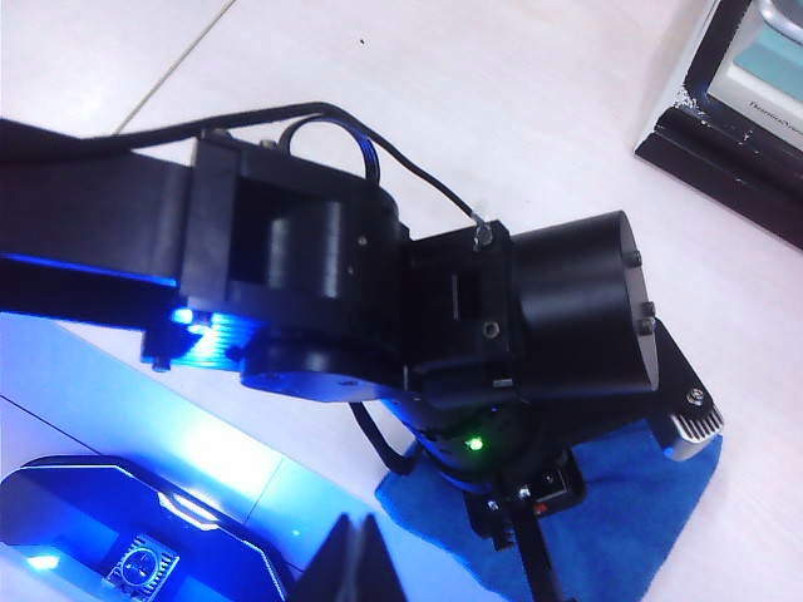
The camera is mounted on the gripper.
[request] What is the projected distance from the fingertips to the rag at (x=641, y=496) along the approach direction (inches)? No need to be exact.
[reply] 7 inches.
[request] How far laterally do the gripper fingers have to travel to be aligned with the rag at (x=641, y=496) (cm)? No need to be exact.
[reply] 14 centimetres right.
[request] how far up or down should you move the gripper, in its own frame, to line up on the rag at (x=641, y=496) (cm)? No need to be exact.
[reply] 19 centimetres down.
